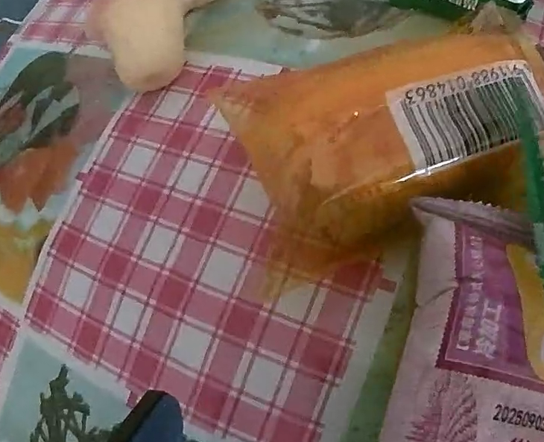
From the camera, how far is pixel (73, 416)?
14.0 centimeters
From the camera, how far is pixel (311, 95)?
11.3 centimeters
From the camera, how far is pixel (236, 181)?
15.7 centimeters
From the camera, how far is pixel (193, 57)?
18.5 centimeters
From the camera, how far is pixel (310, 399)?
12.5 centimeters
From the camera, how far is pixel (275, 261)?
14.3 centimeters
Distance of pixel (68, 163) from the lens?
18.1 centimeters
